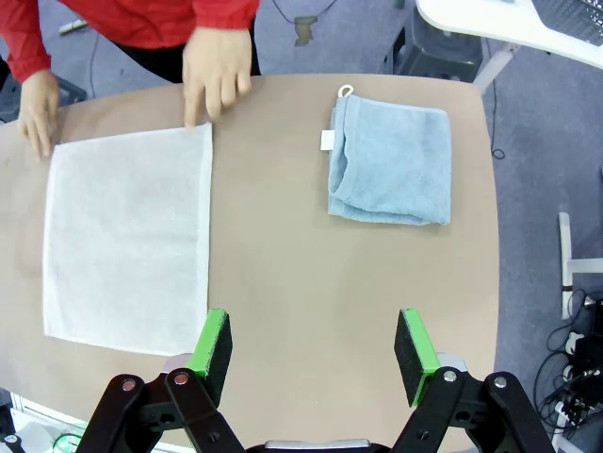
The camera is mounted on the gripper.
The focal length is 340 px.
For this image, determine the depth of the surface at x=506, y=343. Report lengths in m. Answer in JSON.
Answer: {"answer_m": 1.284}
What depth does the camera see the surface at x=535, y=276 at? Report lengths in m. Answer in JSON.
Answer: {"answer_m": 1.303}
Is the surface at x=544, y=207 more in the foreground than the surface at x=342, y=363? Answer in JSON.
Answer: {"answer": false}
Tell me the distance between the camera and the surface at x=300, y=160. Report lengths in m. Answer in JSON.
Answer: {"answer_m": 0.487}
How far is the surface at x=535, y=276 located from the surface at x=544, y=207? Report lengths in m. Answer in JSON.
Answer: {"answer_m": 0.328}
Work out how far the surface at x=253, y=196 is from the camera's viewpoint. Report lengths in m. Answer in JSON.
Answer: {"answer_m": 0.486}
What is the true 3D distance from the surface at x=506, y=343 to the surface at x=33, y=396? Report lengths in m. Answer in JSON.
Answer: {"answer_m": 1.667}
